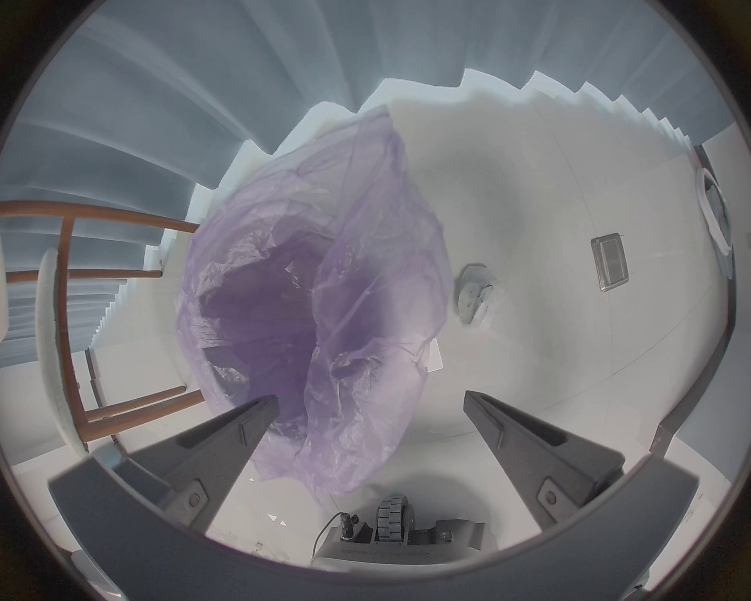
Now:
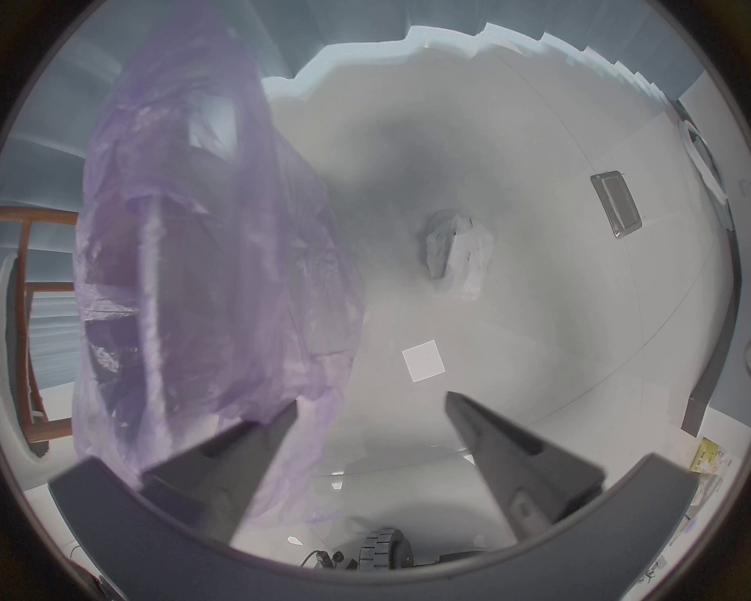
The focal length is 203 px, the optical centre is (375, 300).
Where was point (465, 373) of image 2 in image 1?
[471, 379]
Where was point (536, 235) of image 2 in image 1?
[536, 288]
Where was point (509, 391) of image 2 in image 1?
[500, 395]
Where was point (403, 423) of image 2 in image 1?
[424, 410]
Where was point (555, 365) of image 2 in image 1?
[535, 381]
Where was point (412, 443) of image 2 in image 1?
[427, 425]
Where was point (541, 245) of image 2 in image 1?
[538, 296]
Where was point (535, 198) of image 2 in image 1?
[541, 259]
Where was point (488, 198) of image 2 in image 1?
[506, 257]
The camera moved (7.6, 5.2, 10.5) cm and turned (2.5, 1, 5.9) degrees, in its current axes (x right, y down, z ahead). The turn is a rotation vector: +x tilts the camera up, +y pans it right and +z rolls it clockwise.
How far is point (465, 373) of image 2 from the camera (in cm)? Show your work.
Same point in image 1: (471, 379)
Lens distortion: too large to triangulate
Depth ~ 25.7 cm
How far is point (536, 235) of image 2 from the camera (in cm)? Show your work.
Same point in image 1: (536, 288)
Lens distortion: too large to triangulate
Depth ~ 23.5 cm
